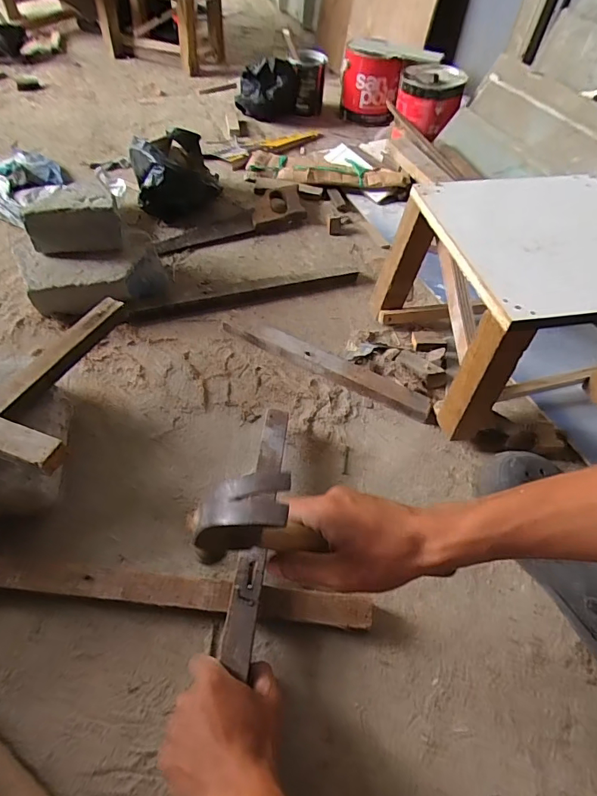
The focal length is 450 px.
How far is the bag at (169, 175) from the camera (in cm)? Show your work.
Endpoints: (166, 132), (186, 219)
Physical size ≈ 17.6 cm
Size in the image = √((186 − 166)² + (219 − 132)²) = 89 px
Depth = focal length × physical size / size in the image = 450 × 17.6 / 89 = 89.0 cm
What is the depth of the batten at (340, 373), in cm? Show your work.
Endpoints: (225, 323), (433, 418)
Physical size ≈ 34.8 cm
Size in the image = √((433 − 225)² + (418 − 323)²) = 229 px
Depth = focal length × physical size / size in the image = 450 × 34.8 / 229 = 68.4 cm
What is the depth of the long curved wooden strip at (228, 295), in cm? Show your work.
Endpoints: (125, 314), (358, 274)
Physical size ≈ 40.3 cm
Size in the image = √((358 − 125)² + (314 − 274)²) = 236 px
Depth = focal length × physical size / size in the image = 450 × 40.3 / 236 = 76.8 cm
